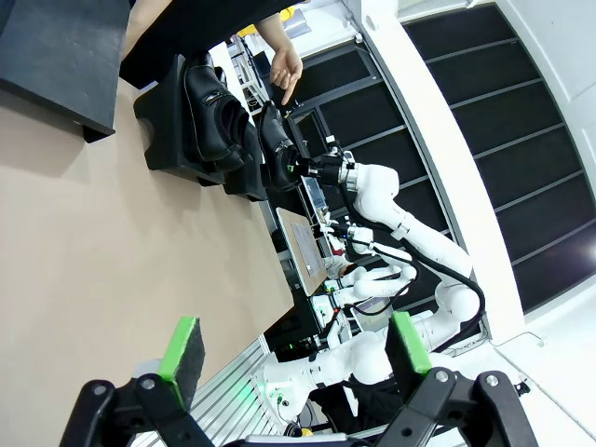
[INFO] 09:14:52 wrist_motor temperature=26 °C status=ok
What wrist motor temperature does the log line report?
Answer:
The log line reports a wrist motor temperature of 26 °C.
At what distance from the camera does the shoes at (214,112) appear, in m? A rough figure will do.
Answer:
Around 0.6 m
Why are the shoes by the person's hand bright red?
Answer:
They aren't red; they're black.
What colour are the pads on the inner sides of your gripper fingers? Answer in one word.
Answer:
Green
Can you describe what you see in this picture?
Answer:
I see a tan table with black shoes on dark stands, a person's hand near them, white robot arms to the side, and my gripper's fingers at the edge of the view.
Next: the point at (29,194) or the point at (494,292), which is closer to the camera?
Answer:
The point at (29,194)
